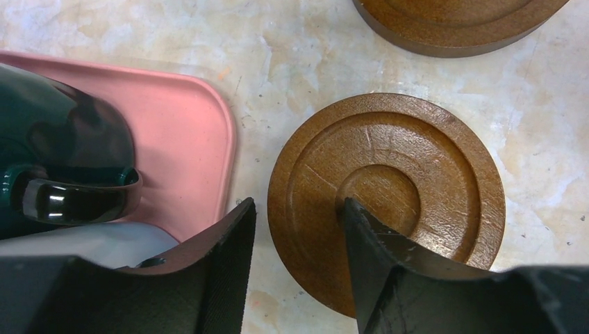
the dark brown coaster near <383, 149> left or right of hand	right
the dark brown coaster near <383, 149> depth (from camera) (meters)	0.145
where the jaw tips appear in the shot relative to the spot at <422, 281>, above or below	above
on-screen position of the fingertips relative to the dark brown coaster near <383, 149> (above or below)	below
